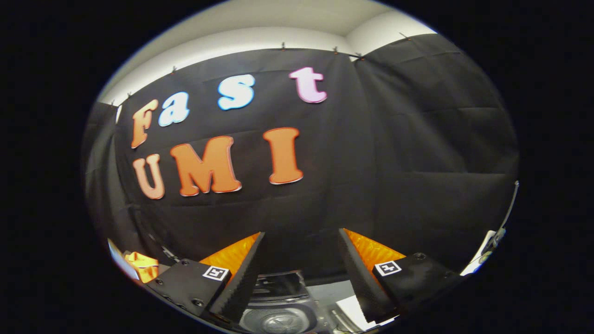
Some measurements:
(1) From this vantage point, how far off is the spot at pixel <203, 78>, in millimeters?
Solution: 624 mm
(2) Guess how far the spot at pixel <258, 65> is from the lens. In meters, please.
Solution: 0.688 m
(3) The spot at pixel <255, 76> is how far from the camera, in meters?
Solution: 0.695 m
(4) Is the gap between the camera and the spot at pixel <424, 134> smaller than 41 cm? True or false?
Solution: False
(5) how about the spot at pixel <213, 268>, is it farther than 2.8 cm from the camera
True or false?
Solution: True
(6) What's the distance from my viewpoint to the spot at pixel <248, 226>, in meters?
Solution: 0.789 m
